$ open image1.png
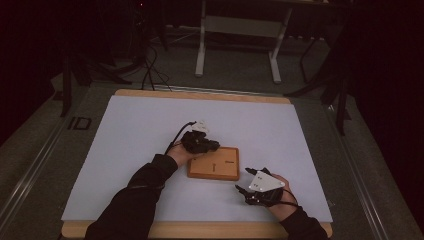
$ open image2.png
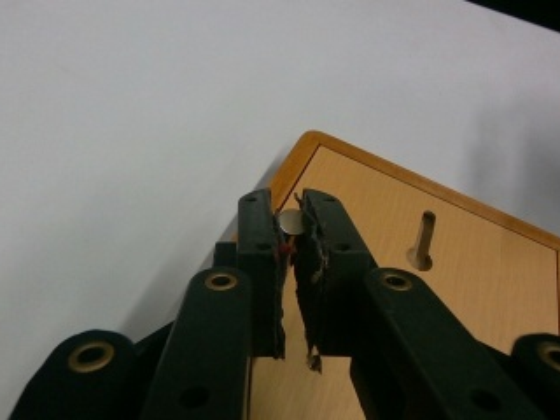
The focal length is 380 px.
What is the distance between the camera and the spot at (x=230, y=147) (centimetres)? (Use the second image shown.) That's 18.6 centimeters.
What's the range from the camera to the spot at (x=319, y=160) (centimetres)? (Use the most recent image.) Somewhere near 16.3 centimeters.
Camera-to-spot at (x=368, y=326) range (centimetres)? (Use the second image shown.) Looks like 6.9 centimeters.
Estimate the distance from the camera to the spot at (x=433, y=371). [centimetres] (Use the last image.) Estimated at 5.1 centimeters.
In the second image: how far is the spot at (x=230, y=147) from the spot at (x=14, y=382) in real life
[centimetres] ~12.6 centimeters
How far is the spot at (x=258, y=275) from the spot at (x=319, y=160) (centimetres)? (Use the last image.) Straight line: 9.5 centimeters.
